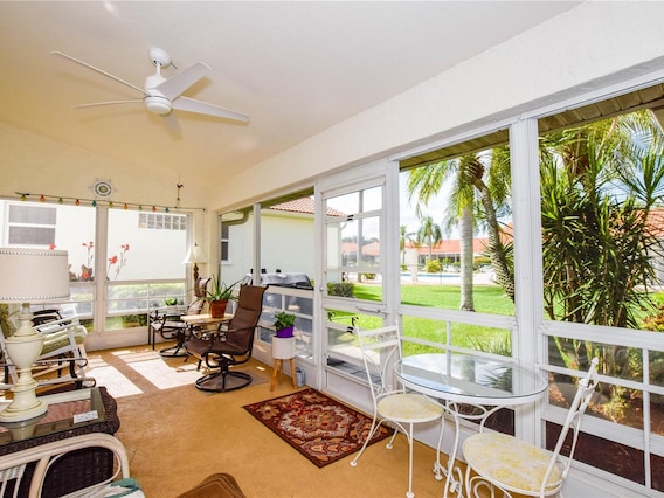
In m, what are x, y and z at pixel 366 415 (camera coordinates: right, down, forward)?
(0.31, 1.50, 3.00)

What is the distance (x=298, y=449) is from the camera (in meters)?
2.42

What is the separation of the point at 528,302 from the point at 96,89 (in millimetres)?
4153

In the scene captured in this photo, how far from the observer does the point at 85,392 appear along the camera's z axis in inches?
82.8

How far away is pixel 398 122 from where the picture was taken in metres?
2.66

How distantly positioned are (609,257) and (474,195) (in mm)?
892

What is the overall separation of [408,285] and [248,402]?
1933mm

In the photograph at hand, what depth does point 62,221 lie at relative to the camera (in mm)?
4971

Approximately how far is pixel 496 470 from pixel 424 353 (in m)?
1.13

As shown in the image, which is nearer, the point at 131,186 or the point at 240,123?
the point at 240,123

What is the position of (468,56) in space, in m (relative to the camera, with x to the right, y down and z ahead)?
(0.89, -1.25, 2.18)

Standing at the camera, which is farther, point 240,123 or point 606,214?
point 240,123

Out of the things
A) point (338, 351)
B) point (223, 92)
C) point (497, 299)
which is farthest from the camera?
point (338, 351)

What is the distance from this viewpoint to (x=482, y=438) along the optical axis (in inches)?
68.9

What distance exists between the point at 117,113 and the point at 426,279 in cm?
374

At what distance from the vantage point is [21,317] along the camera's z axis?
1.69 m

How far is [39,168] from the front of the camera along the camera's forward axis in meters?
4.71

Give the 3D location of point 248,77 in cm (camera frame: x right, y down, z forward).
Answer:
(-69, -140, 271)

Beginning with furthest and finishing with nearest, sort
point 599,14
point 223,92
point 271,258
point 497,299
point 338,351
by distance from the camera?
1. point 271,258
2. point 338,351
3. point 223,92
4. point 497,299
5. point 599,14

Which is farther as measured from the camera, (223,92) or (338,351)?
(338,351)

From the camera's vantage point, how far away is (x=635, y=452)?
5.67ft

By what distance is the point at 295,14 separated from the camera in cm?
200

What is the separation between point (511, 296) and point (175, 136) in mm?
3978
